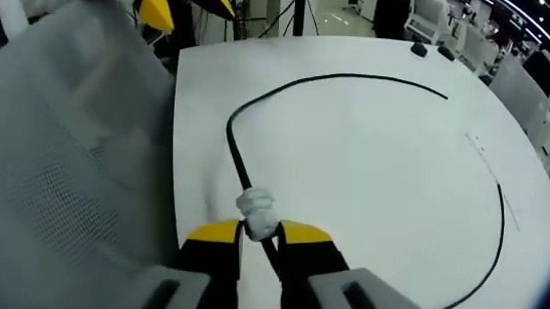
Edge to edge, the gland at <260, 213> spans 19 mm.
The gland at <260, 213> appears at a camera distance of 115 mm.
